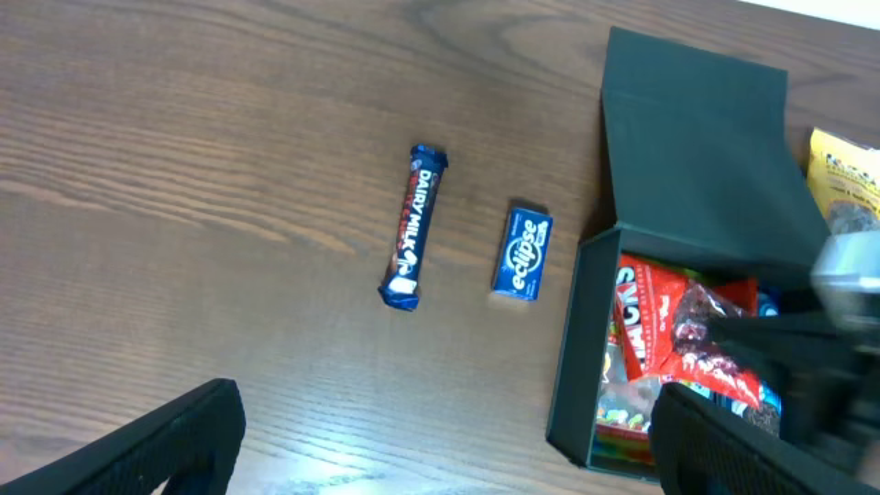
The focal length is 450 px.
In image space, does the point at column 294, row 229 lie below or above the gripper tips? Above
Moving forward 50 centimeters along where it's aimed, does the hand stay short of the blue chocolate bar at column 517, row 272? No
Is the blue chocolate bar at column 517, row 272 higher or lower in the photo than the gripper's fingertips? Higher
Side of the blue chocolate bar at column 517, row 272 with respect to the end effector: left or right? Right
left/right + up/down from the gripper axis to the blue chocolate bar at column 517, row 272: 6.5 centimeters right and 12.0 centimeters down
